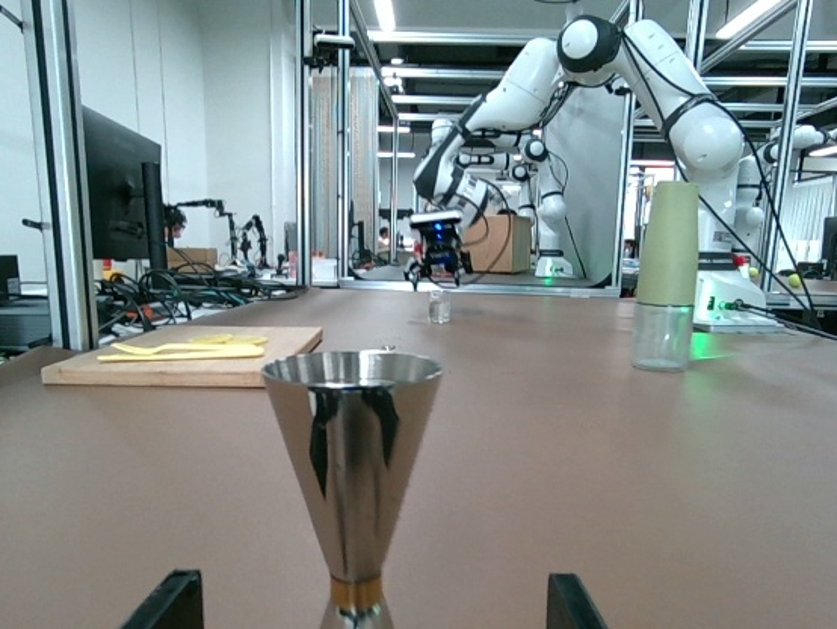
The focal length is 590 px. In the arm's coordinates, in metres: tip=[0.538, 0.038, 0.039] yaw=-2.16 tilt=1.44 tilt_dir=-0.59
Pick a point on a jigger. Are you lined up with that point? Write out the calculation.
Jigger: pixel (351, 409)
Where the gripper would land, going straight down: (378, 583)
Error right in the image ~ -0.005 m
Error up in the image ~ -0.016 m (as if seen from straight overhead; perspective puts the point's pixel above the landing spot)
Image right, in the arm's axes = (cos(yaw), sin(yaw)) = (cos(-2.16), sin(-2.16)) = (-0.556, -0.831)
Image up, in the arm's axes = (-sin(yaw), cos(yaw)) = (0.831, -0.556)
Move = error right * image right + error up * image up = -0.005 * (-0.556, -0.831) + (-0.016) * (0.831, -0.556) = (-0.011, 0.013) m
Goal = tip + move = (0.538, 0.038) + (-0.011, 0.013) = (0.527, 0.051) m
Length of the move = sqrt((-0.011)**2 + 0.013**2) = 0.017 m
Lined up (within 0.02 m)? 0.017 < 0.02, so yes
